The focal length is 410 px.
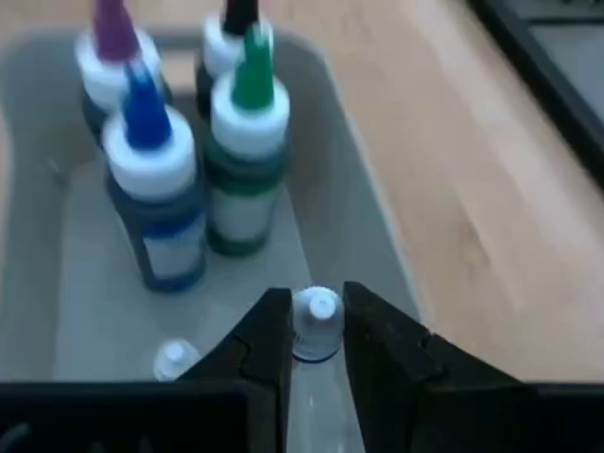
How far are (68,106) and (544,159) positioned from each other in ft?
1.014

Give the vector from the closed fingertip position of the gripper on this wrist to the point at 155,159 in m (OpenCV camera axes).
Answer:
(-0.048, -0.040, 0.011)

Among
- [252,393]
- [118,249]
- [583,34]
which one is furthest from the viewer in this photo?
[583,34]

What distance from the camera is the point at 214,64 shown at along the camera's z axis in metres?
0.150

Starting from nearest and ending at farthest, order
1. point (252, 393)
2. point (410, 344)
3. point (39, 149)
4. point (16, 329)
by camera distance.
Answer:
point (252, 393) → point (410, 344) → point (16, 329) → point (39, 149)

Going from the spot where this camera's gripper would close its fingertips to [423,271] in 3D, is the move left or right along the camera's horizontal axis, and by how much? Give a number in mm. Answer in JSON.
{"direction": "right", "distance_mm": 65}

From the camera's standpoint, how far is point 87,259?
197mm

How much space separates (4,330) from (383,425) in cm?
12.9

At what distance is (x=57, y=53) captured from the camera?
0.533 ft

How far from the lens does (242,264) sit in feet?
0.697

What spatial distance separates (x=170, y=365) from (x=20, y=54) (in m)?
0.136

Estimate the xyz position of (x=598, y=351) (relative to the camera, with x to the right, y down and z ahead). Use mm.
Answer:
(164, 69, 233)

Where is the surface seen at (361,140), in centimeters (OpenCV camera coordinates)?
(4.0, -5.8, 27.8)

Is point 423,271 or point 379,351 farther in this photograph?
point 423,271

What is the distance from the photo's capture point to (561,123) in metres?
0.321

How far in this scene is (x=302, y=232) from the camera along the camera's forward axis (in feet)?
0.739

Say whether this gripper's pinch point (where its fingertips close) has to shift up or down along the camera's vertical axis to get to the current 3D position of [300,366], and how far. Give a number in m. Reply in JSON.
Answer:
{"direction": "down", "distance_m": 0.047}

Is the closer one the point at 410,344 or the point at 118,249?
the point at 410,344

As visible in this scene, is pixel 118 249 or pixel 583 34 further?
pixel 583 34

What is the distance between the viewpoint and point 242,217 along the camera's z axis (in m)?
0.173

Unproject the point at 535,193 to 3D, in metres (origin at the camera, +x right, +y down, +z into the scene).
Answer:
(0.159, -0.023, 0.286)

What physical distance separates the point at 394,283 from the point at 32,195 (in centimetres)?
15.5

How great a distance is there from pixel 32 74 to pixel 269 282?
0.465 feet

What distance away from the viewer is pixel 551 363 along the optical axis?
22.4cm

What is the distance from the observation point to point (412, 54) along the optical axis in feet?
1.110

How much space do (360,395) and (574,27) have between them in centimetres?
267.5

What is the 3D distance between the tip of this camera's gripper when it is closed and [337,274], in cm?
8.2
